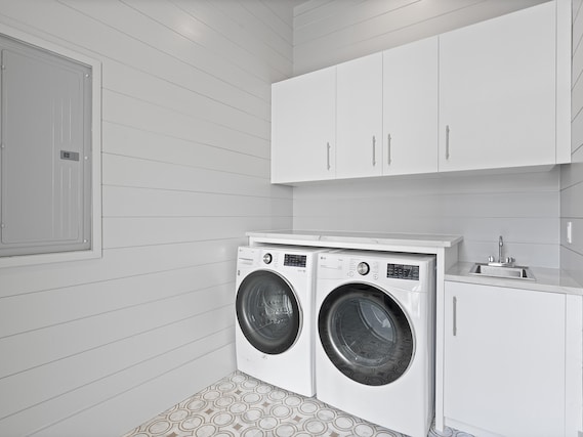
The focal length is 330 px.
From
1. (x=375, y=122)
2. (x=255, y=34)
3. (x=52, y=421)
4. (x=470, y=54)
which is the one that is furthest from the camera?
(x=255, y=34)

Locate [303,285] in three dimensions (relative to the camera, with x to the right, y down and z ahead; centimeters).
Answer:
(7, 39, 190)

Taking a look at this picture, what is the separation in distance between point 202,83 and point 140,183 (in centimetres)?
77

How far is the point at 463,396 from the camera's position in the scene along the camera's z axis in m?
1.57

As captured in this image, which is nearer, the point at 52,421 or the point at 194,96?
the point at 52,421

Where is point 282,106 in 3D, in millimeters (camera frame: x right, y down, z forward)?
(-68, -867, 2554)

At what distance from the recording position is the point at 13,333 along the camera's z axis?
1.32 m

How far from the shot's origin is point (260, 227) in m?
2.55

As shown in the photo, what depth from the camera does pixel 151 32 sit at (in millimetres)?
1794

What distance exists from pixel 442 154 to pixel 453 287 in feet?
2.48

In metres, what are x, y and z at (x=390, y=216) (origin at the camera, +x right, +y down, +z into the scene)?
(0.75, -0.02, 2.44)

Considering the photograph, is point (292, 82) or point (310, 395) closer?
point (310, 395)

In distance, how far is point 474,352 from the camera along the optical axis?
1544mm

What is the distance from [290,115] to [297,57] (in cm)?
75

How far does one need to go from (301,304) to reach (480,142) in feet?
4.37

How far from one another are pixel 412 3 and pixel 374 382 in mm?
2527

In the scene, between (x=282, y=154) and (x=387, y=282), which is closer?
(x=387, y=282)

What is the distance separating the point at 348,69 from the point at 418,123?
0.64 m

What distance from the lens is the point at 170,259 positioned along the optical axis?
1.89 m

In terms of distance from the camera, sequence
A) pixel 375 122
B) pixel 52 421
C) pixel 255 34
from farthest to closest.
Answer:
pixel 255 34 → pixel 375 122 → pixel 52 421

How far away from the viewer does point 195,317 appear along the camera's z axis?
2.05 m

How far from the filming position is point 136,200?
1729 millimetres

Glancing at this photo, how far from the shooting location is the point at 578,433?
4.38ft
